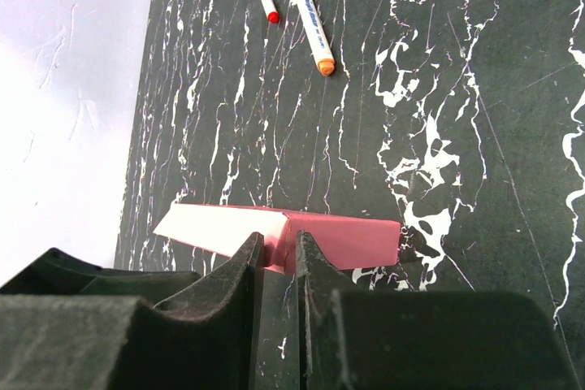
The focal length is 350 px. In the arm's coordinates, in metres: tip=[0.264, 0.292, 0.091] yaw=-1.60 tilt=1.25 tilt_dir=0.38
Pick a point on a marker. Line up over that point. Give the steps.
Marker: at (322, 56)
Where the gripper would land: (339, 243)
Offset right in the picture ≈ -0.041 m
Offset up in the picture ≈ 0.135 m
Picture right, in the arm's axes = (cos(yaw), sin(yaw)) = (cos(-1.60), sin(-1.60)) = (-0.029, -1.000)
Picture up, in the arm's axes = (-sin(yaw), cos(yaw)) = (1.000, -0.029)
Move = offset right * picture right + offset up * picture up = -0.041 * (-0.029, -1.000) + 0.135 * (1.000, -0.029) = (0.136, 0.037) m
New position = tip + move = (0.264, 0.292) + (0.136, 0.037) = (0.400, 0.329) m
Length of the move = sqrt(0.136^2 + 0.037^2) = 0.141 m
Lined up before the move (within 0.02 m)? 0.141 >= 0.02, so no
